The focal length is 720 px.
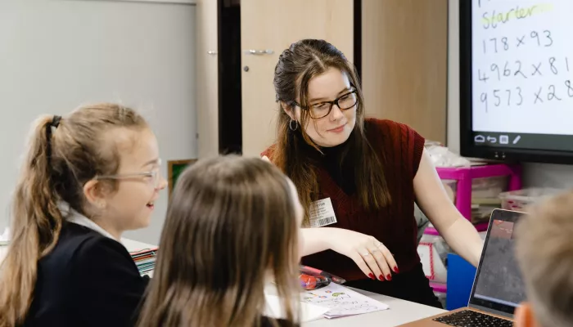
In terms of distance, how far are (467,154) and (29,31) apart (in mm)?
2183

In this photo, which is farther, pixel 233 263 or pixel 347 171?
pixel 347 171

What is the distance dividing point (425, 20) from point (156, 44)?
1.55m

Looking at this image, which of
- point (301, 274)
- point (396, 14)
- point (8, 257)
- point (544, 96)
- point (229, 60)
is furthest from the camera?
point (229, 60)

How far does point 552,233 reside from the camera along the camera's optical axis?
0.61m

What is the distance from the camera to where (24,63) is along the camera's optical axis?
3.52 metres

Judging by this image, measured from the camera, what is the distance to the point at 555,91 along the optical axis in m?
2.44

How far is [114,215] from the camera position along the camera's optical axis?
135 cm

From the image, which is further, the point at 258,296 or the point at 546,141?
the point at 546,141

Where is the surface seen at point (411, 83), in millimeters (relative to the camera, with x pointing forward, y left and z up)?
(2994, -520, 333)

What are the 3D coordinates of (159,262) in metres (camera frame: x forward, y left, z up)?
(1.11, 0.20, -0.15)

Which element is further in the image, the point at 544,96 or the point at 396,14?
the point at 396,14

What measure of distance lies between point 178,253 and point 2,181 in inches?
106

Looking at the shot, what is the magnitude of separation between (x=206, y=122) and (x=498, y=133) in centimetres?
164

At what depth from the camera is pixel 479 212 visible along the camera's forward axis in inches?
106

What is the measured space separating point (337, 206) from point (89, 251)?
870mm

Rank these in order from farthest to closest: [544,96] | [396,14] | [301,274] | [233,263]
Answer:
[396,14] > [544,96] > [301,274] > [233,263]

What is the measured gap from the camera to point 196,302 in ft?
3.46

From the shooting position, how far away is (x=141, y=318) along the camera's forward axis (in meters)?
1.15

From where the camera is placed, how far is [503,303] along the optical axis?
1543 mm

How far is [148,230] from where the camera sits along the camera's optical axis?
12.7 ft

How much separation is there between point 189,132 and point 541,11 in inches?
83.8

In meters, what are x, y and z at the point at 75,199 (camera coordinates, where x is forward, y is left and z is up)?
(1.32, 0.39, -0.07)
